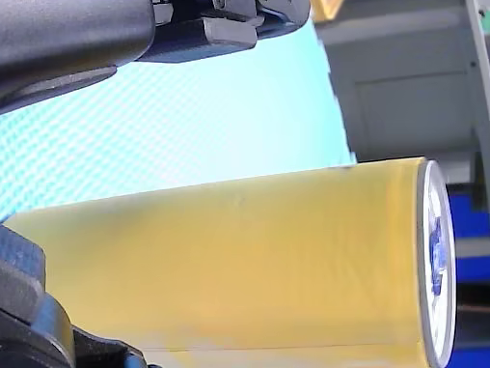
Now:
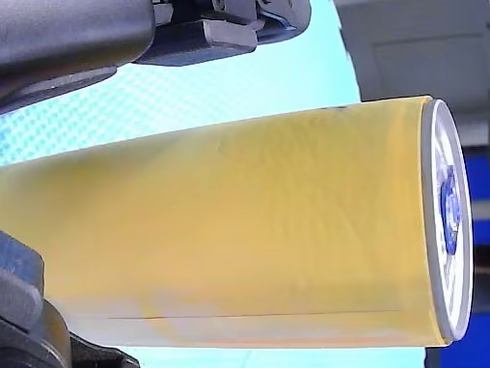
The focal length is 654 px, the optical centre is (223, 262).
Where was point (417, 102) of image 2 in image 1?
[412, 164]
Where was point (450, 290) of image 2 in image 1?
[436, 325]
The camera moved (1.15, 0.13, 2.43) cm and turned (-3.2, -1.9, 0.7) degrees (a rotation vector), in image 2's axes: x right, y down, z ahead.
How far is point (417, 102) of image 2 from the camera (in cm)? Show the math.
In image 1: (412, 164)
Lens distortion: too large to triangulate
Depth by eye: about 14.9 cm
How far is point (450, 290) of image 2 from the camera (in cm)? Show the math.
In image 1: (436, 325)
Lens distortion: too large to triangulate
Depth by eye: about 15.0 cm
